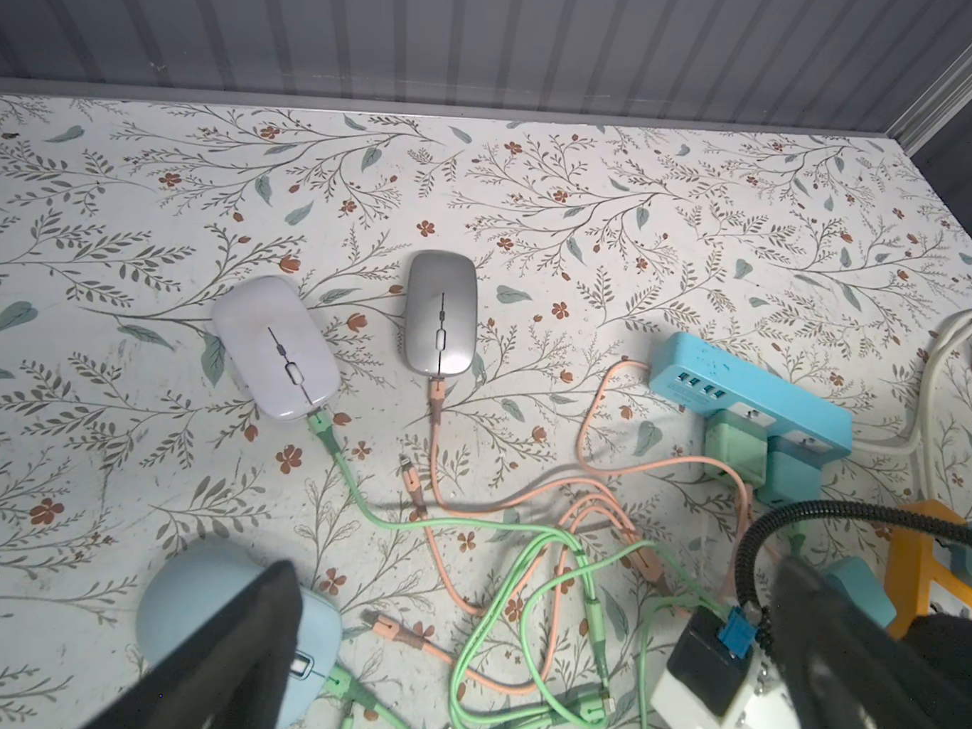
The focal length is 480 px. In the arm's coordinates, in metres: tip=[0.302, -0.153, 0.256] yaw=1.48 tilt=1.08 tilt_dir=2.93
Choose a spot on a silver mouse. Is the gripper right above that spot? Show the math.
Silver mouse: at (440, 312)
Spot straight below the gripper: (442, 634)
Error right in the picture ≈ -0.025 m
Error up in the picture ≈ 0.197 m
Picture right, in the arm's axes = (cos(yaw), sin(yaw)) = (cos(1.48), sin(1.48)) = (0.091, 0.996)
Picture up, in the arm's axes = (-sin(yaw), cos(yaw)) = (-0.996, 0.091)
Move = error right × picture right + error up × picture up = -0.025 × (0.091, 0.996) + 0.197 × (-0.996, 0.091) = (-0.198, -0.007) m
Goal = tip + move = (0.302, -0.153) + (-0.198, -0.007) = (0.104, -0.160) m
Distance to move = √((-0.198)² + (-0.007)²) = 0.198 m
Lined up (within 0.02 m)? 0.198 ≥ 0.02, so no
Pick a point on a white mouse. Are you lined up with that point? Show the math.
White mouse: at (274, 346)
Spot straight below the gripper: (442, 634)
Error right in the picture ≈ -0.134 m
Error up in the picture ≈ 0.155 m
Picture right, in the arm's axes = (cos(yaw), sin(yaw)) = (cos(1.48), sin(1.48)) = (0.091, 0.996)
Picture up, in the arm's axes = (-sin(yaw), cos(yaw)) = (-0.996, 0.091)
Move = error right × picture right + error up × picture up = -0.134 × (0.091, 0.996) + 0.155 × (-0.996, 0.091) = (-0.167, -0.119) m
Goal = tip + move = (0.302, -0.153) + (-0.167, -0.119) = (0.135, -0.272) m
Distance to move = √((-0.167)² + (-0.119)²) = 0.205 m
Lined up (within 0.02 m)? 0.205 ≥ 0.02, so no
